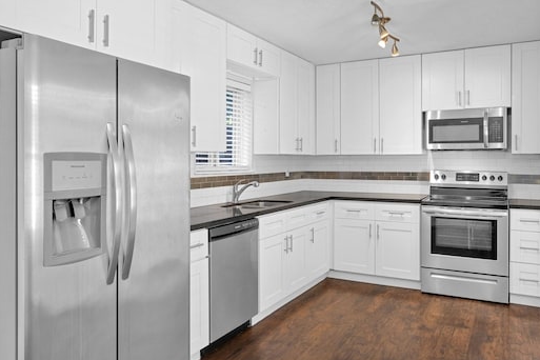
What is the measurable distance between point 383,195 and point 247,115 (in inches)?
69.8

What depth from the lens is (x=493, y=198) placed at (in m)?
4.36

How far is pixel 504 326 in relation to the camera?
3376 millimetres

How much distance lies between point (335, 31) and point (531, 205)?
7.70 ft

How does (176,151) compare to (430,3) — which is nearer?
(176,151)

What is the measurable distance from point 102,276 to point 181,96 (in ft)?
3.15

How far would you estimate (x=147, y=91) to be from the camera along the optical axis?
2.07 metres

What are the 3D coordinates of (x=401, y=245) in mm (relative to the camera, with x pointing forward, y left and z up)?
(4408, -1341, -669)

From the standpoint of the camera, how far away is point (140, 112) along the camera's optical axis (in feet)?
6.66

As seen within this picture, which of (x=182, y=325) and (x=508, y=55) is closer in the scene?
(x=182, y=325)

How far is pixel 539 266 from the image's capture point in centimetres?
379

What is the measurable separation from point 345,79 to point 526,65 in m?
1.85

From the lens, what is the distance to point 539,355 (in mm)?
2872

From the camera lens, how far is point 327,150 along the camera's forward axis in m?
5.15

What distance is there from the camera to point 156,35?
2.49m

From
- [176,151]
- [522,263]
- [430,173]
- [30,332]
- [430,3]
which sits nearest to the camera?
[30,332]

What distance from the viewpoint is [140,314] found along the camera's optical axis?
2.06m

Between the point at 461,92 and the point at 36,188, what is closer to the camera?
the point at 36,188

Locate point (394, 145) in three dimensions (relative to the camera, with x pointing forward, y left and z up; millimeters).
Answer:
(4769, -1373, 378)

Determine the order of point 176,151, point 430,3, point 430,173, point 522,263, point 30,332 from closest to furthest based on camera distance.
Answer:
point 30,332 → point 176,151 → point 430,3 → point 522,263 → point 430,173

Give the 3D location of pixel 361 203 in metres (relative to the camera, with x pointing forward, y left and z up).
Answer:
(4.58, -0.97, -0.25)

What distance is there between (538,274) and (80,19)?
402 centimetres

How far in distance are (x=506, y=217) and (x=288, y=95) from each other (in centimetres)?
242
